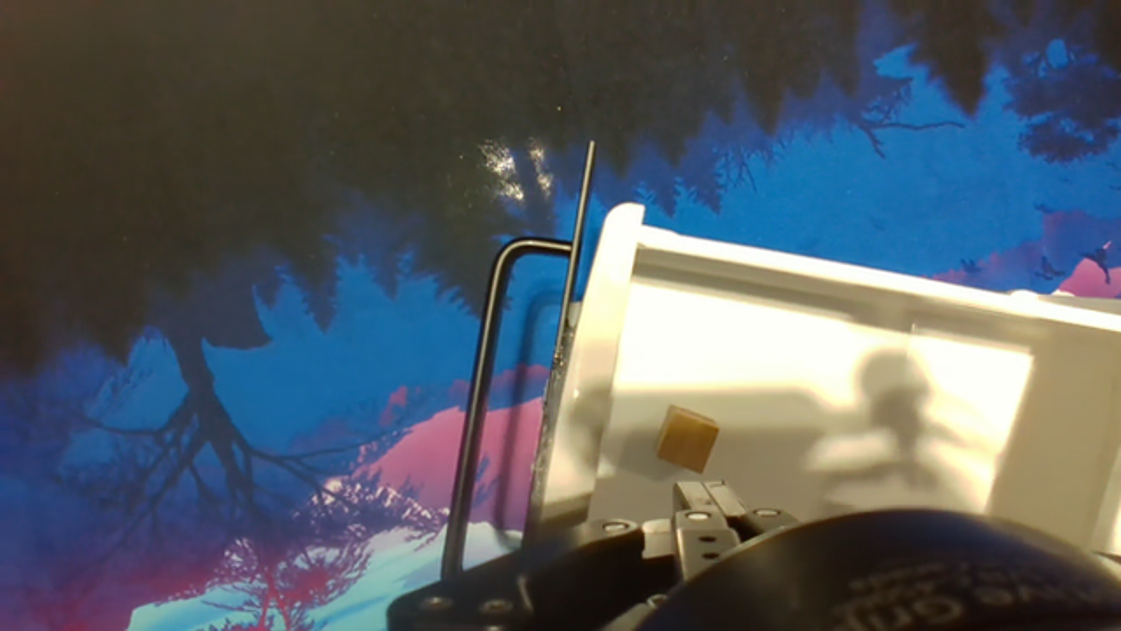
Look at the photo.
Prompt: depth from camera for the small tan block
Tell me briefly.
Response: Roughly 31.4 centimeters from the viewpoint.

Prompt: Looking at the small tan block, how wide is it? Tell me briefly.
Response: Somewhere near 2.1 centimeters.

